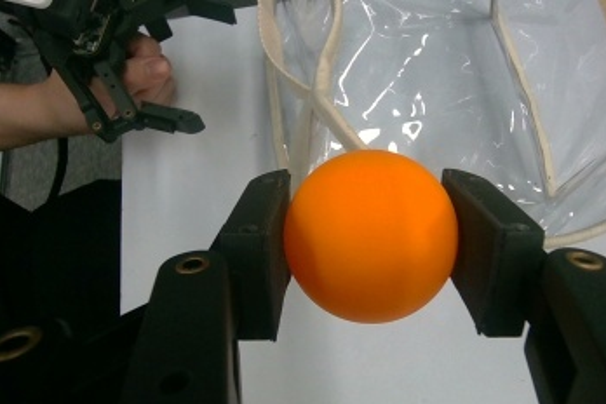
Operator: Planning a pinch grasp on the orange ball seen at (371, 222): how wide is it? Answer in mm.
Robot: about 42 millimeters
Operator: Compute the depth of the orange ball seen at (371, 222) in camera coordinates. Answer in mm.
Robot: about 87 millimeters
